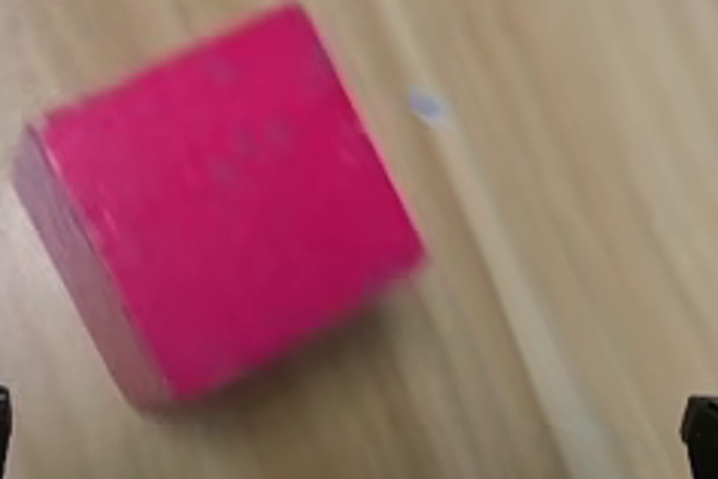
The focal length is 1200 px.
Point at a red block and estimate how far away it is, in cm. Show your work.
Location: (219, 216)
Edges: (147, 71), (287, 350)
Apparent span = sqrt((287 - 147)^2 + (350 - 71)^2) = 312 px
Real span: about 3.8 cm
Distance from the camera = focal length * real span / apparent span = 1200 * 3.8 / 312 = 14.6 cm
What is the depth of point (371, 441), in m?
0.19
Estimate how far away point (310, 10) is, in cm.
19.6
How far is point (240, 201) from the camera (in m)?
0.15
